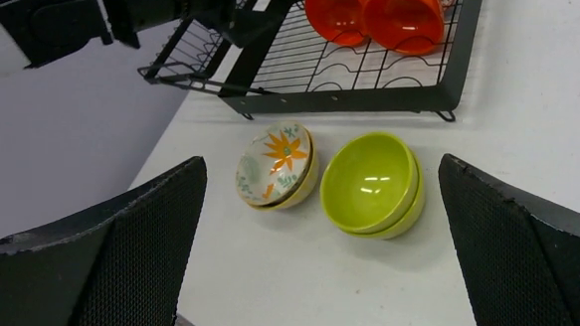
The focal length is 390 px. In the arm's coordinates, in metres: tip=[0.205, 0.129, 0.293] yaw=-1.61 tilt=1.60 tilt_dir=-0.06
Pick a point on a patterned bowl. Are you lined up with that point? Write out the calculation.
Patterned bowl: at (275, 163)
Spot straight below the gripper: (505, 318)
Gap right in the image ≈ -0.244 m
Gap up in the image ≈ 0.225 m
Image right, in the arm's axes = (cos(yaw), sin(yaw)) = (cos(-1.61), sin(-1.61)) = (-0.039, -0.999)
Image up, in the arm's axes = (-sin(yaw), cos(yaw)) = (0.999, -0.039)
Move = gap right × image right + gap up × image up = -0.244 × (-0.039, -0.999) + 0.225 × (0.999, -0.039) = (0.234, 0.235) m
Target = tip + move = (0.205, 0.129) + (0.234, 0.235) = (0.439, 0.364) m
Distance to move = √(0.234² + 0.235²) = 0.332 m
Lined up (within 0.02 m)? 0.332 ≥ 0.02, so no
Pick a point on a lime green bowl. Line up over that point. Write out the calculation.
Lime green bowl: at (370, 179)
Spot straight below the gripper: (505, 318)
Gap right in the image ≈ -0.097 m
Gap up in the image ≈ 0.149 m
Image right, in the arm's axes = (cos(yaw), sin(yaw)) = (cos(-1.61), sin(-1.61)) = (-0.039, -0.999)
Image up, in the arm's axes = (-sin(yaw), cos(yaw)) = (0.999, -0.039)
Move = gap right × image right + gap up × image up = -0.097 × (-0.039, -0.999) + 0.149 × (0.999, -0.039) = (0.153, 0.091) m
Target = tip + move = (0.205, 0.129) + (0.153, 0.091) = (0.358, 0.220) m
Distance to move = √(0.153² + 0.091²) = 0.178 m
Lined up already (within 0.02 m)? 0.178 ≥ 0.02, so no
